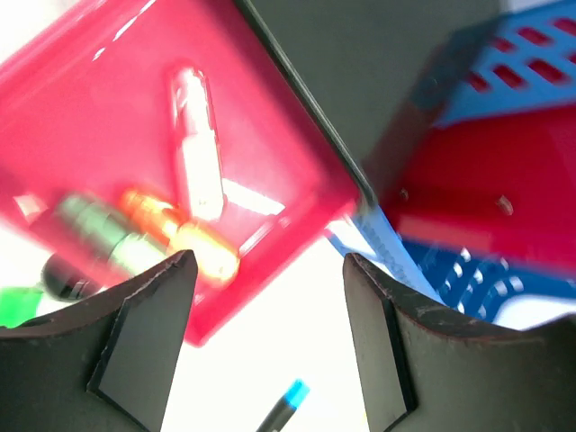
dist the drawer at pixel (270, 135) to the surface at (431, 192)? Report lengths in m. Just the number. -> 0.152
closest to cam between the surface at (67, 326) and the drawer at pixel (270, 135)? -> surface at (67, 326)
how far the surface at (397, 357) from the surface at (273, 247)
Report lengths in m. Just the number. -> 0.159
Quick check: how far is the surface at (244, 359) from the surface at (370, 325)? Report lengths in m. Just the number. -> 0.330
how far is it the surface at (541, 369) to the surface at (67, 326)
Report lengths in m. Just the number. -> 0.079
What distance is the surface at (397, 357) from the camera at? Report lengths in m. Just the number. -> 0.080
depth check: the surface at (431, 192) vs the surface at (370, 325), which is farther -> surface at (431, 192)
